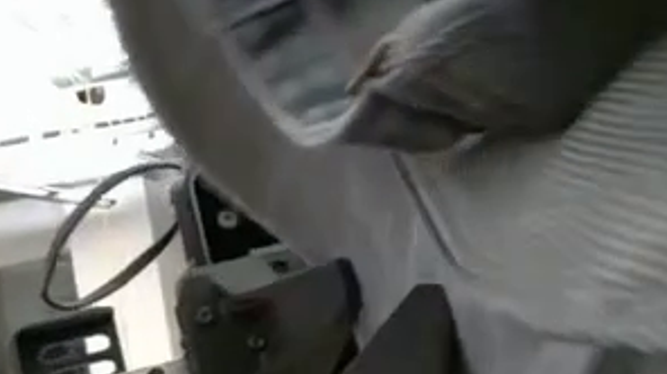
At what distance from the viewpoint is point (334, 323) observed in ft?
0.65

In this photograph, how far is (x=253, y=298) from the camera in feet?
0.74

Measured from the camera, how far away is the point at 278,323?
0.719ft

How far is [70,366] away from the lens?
0.23 m

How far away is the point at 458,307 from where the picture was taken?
0.306ft
